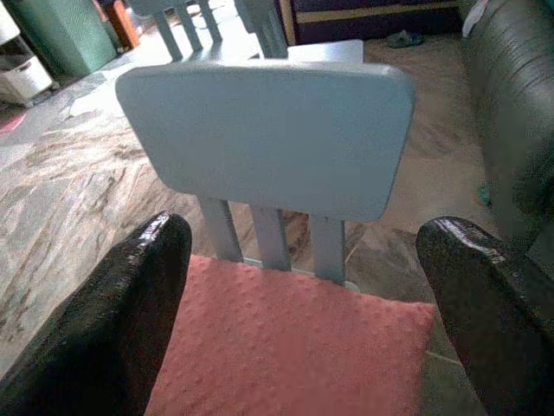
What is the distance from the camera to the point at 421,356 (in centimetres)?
38.1

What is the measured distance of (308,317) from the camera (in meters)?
0.430

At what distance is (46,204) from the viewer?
4.224 feet

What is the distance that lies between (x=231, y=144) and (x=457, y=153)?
86.3cm

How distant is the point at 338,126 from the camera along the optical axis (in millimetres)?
322

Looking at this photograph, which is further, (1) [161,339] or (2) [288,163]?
(2) [288,163]

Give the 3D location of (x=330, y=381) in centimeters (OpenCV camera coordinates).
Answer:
(5.8, 18.8, 37.4)

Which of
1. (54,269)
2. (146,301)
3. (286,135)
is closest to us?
(146,301)

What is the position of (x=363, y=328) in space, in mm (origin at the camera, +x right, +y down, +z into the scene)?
(101, 142, 405)

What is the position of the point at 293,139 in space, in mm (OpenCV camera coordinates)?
(17, -66, 351)

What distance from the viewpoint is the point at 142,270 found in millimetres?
71

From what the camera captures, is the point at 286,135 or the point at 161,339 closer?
the point at 161,339

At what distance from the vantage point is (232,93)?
0.355 metres

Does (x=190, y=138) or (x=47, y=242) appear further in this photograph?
(x=47, y=242)

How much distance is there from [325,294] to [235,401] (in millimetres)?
161

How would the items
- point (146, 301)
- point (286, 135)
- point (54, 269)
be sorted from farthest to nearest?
point (54, 269) → point (286, 135) → point (146, 301)

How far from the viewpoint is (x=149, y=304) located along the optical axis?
72 millimetres

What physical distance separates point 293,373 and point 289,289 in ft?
0.346

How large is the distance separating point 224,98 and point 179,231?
0.961 ft

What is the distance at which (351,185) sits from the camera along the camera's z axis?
0.362m

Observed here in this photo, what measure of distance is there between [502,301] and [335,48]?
1.143m

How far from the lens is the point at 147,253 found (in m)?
0.076

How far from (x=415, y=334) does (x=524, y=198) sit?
0.369 metres
